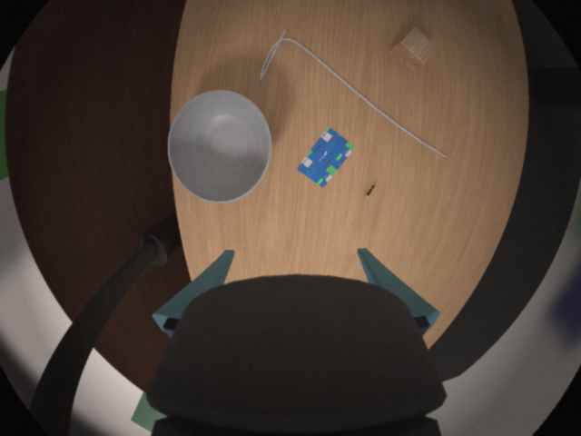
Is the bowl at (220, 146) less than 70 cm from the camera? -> yes
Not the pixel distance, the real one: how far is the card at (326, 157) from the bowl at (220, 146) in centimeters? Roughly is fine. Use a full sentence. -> The 3D distance between the card at (326, 157) and the bowl at (220, 146) comes to 17 cm.
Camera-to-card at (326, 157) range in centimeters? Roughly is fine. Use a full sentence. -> From the lens, the card at (326, 157) is about 31 cm away.
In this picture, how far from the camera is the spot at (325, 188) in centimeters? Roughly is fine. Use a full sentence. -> The camera is separated from the spot at (325, 188) by 33 cm.
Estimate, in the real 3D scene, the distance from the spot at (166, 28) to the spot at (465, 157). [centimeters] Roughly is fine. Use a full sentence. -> The distance from the spot at (166, 28) to the spot at (465, 157) is 83 cm.
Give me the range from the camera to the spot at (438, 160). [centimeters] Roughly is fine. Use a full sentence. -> The distance from the camera to the spot at (438, 160) is 29 cm.
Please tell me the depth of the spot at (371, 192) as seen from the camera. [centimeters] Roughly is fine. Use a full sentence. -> The distance between the lens and the spot at (371, 192) is 32 cm.
